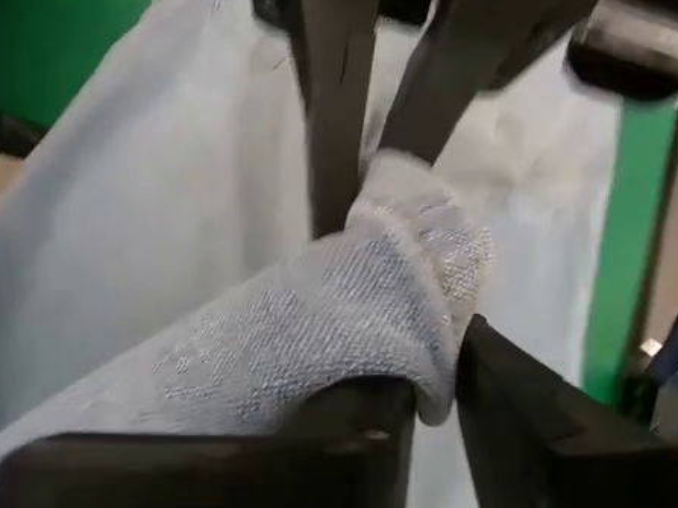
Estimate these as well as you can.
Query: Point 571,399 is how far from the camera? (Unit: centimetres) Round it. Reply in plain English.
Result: 7 cm.
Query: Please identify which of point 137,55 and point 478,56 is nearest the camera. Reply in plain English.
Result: Looks like point 478,56.
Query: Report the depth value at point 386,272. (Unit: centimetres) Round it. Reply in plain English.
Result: Point 386,272 sits about 9 cm away.
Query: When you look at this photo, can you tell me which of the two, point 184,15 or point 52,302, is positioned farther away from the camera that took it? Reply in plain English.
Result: Point 184,15 is the farther one.
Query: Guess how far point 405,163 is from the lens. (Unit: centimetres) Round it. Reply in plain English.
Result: I'd say 11 cm.
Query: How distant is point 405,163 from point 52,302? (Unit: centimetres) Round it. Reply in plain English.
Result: 25 cm or so.
